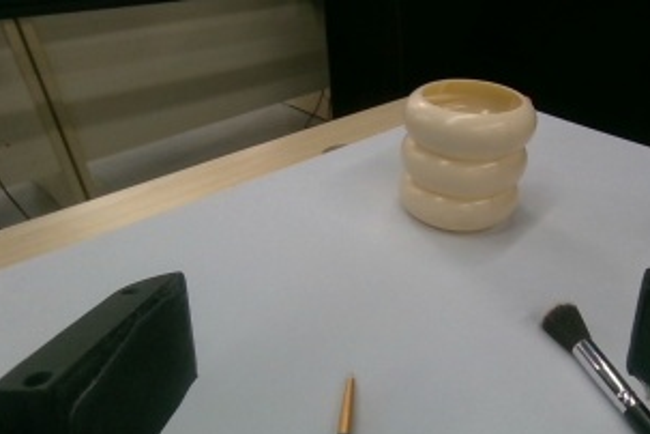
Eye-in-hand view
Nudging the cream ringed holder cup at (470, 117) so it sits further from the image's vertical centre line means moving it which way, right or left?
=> Right.
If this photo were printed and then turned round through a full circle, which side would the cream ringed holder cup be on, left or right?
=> Right.
